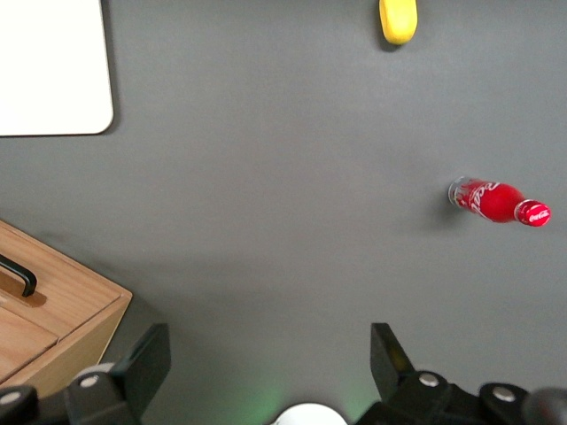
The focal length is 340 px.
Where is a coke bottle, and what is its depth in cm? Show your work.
Location: (499, 203)
Opposite edges: (495, 222), (503, 184)
Apparent size = sqrt((503 - 495)^2 + (222 - 184)^2) = 39 px
Physical size ≈ 5.1 cm
Depth = focal length * physical size / apparent size = 340 * 5.1 / 39 = 44.5 cm
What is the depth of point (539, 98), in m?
0.52
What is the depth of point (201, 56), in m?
0.53
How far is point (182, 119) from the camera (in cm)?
54.4
